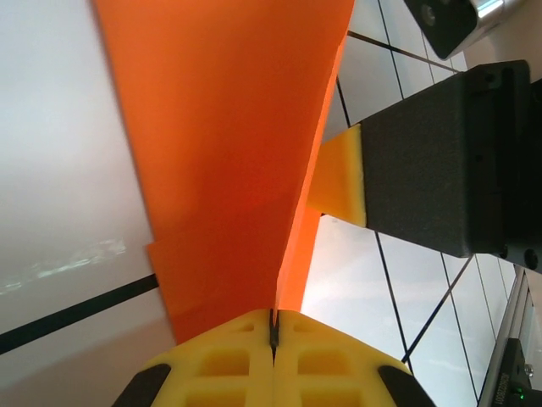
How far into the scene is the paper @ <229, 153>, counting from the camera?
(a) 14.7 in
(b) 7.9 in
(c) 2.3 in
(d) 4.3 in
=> (d) 4.3 in
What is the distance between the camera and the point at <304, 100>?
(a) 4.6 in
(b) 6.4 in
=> (a) 4.6 in
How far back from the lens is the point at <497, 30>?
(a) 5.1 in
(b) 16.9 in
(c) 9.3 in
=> (a) 5.1 in
